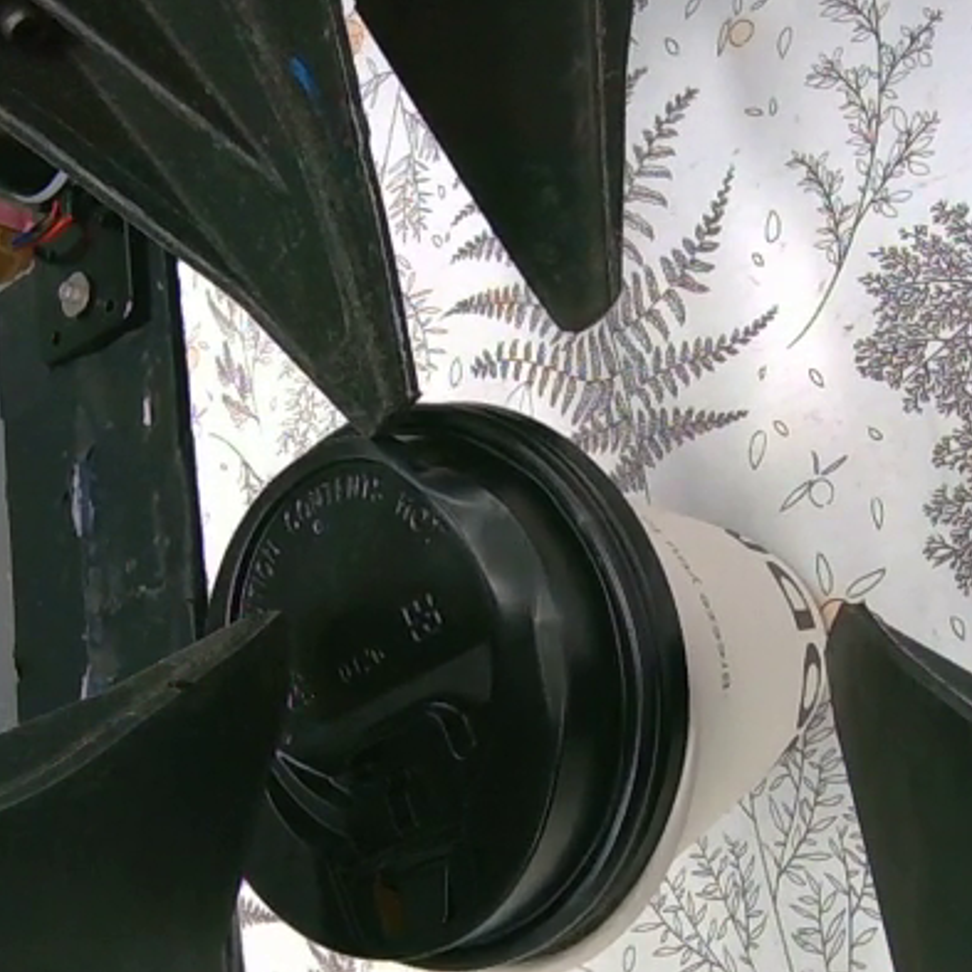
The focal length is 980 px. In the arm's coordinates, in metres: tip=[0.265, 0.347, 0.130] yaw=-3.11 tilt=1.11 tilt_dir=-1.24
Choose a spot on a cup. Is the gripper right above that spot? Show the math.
Cup: pixel (547, 673)
Spot straight below the gripper: (558, 635)
Offset right in the picture ≈ 0.010 m
Offset up in the picture ≈ -0.005 m
Picture right, in the arm's axes = (cos(yaw), sin(yaw)) = (cos(-3.11), sin(-3.11)) = (-1.000, -0.032)
Picture up, in the arm's axes = (-sin(yaw), cos(yaw)) = (0.032, -1.000)
Move = offset right * picture right + offset up * picture up = 0.010 * (-1.000, -0.032) + (-0.005) * (0.032, -1.000) = (-0.010, 0.005) m
New position = tip + move = (0.265, 0.347) + (-0.010, 0.005) = (0.255, 0.352) m
Length of the move = sqrt((-0.010)^2 + 0.005^2) = 0.011 m
Lined up (within 0.02 m)? 0.011 < 0.02, so yes
